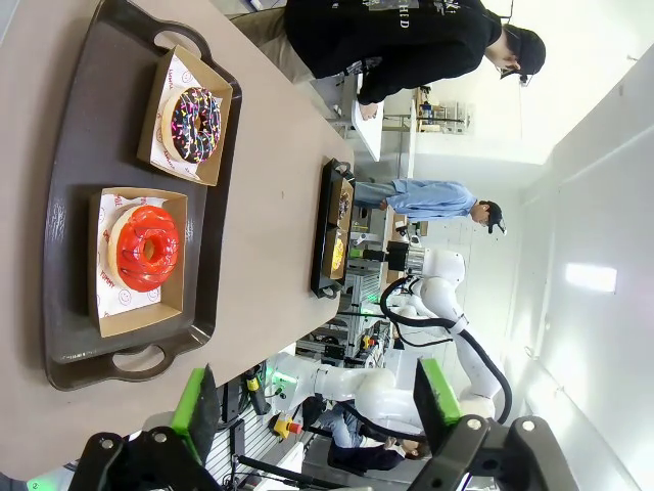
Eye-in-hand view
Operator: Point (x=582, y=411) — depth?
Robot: 2.30 metres
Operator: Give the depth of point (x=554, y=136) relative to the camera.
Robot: 3.79 metres
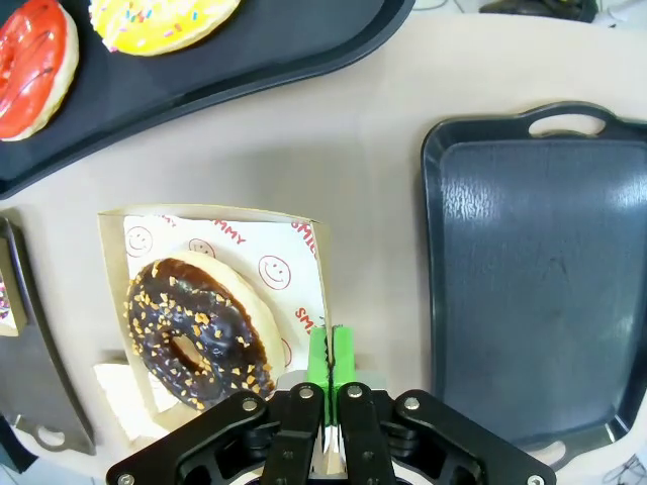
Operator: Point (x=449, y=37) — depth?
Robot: 0.27 metres
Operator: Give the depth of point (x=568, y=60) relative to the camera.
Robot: 0.26 metres
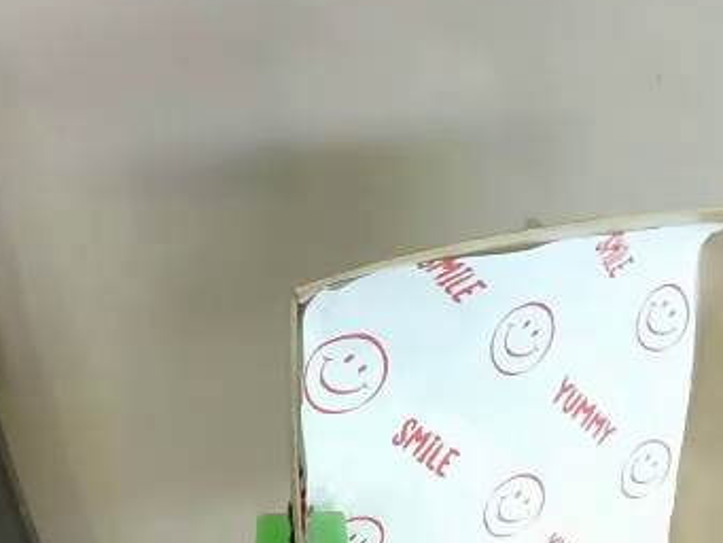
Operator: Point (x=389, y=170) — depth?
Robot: 0.34 metres
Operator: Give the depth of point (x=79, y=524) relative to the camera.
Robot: 0.34 metres
